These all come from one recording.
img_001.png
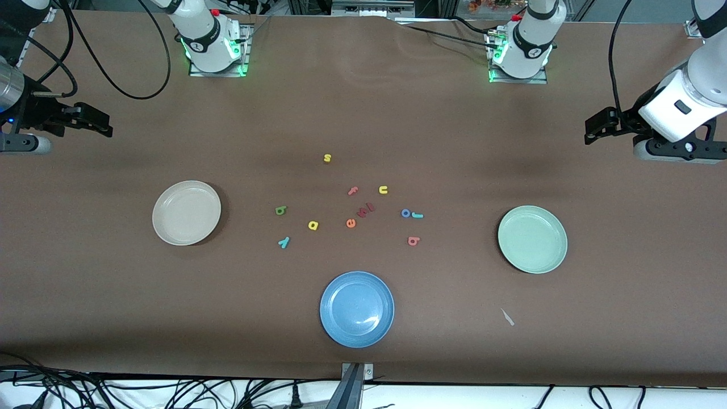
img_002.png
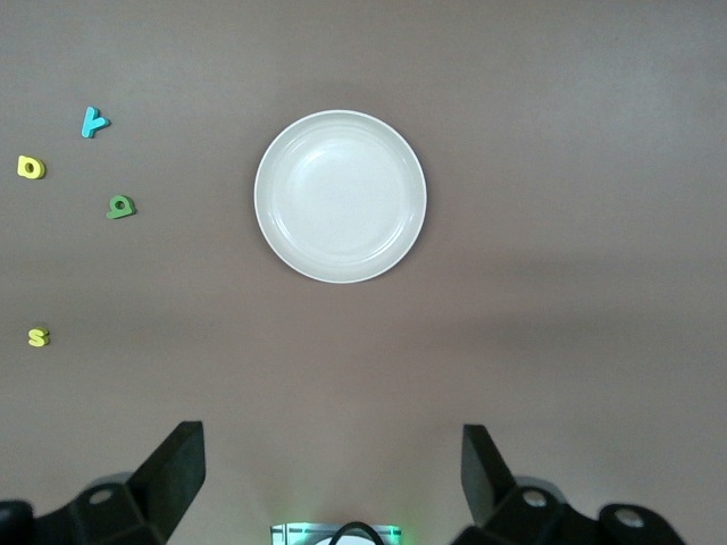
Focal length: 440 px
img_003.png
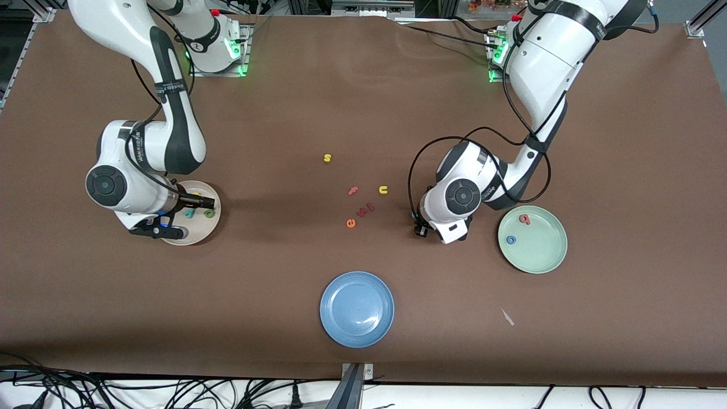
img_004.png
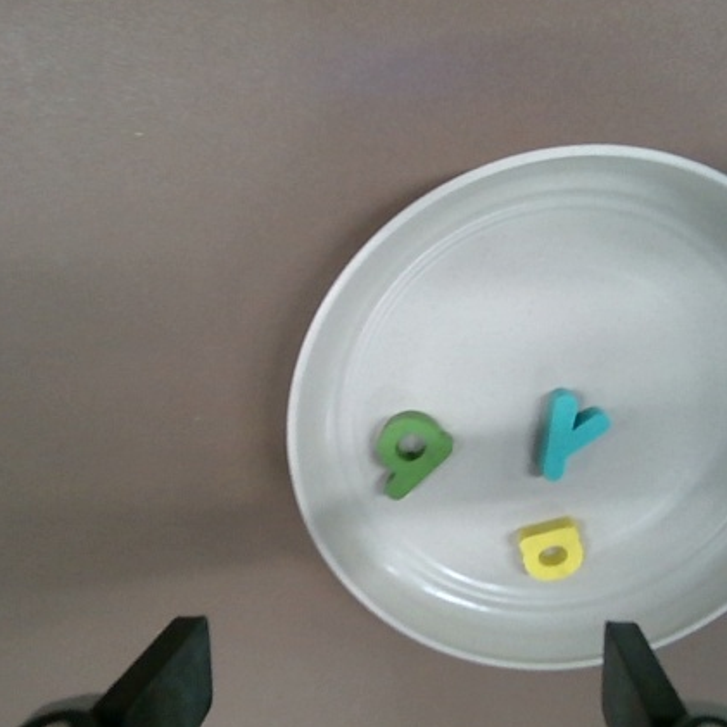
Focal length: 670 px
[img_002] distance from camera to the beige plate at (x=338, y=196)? 525 mm
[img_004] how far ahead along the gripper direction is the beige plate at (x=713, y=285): 80 mm
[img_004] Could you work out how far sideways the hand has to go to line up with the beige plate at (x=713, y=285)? right 102 mm
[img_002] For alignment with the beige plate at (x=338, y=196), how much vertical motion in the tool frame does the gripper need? up 109 mm
